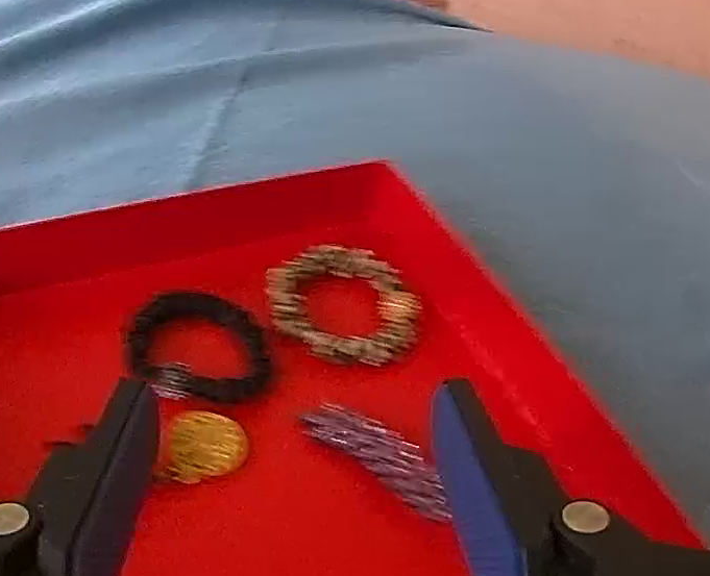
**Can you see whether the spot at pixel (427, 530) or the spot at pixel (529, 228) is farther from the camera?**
The spot at pixel (529, 228).

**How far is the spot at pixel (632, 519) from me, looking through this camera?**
196 millimetres.

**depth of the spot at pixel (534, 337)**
228 millimetres.

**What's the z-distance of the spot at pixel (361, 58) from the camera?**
439 millimetres.

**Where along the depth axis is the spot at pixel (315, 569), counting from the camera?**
188 millimetres.

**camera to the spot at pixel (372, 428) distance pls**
220 millimetres.

